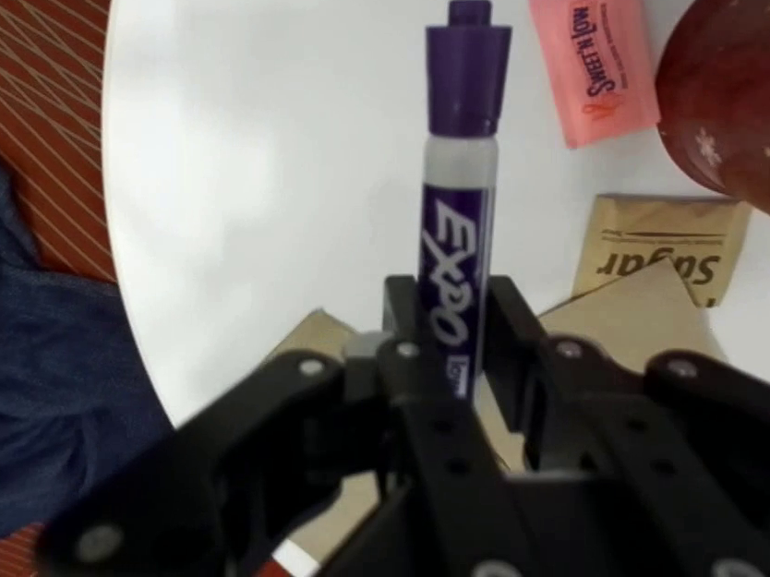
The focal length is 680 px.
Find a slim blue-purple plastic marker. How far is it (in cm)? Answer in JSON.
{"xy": [468, 44], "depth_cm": 13.1}
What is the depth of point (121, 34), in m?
0.239
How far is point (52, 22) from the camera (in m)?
0.492
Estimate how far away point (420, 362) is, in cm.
12.3
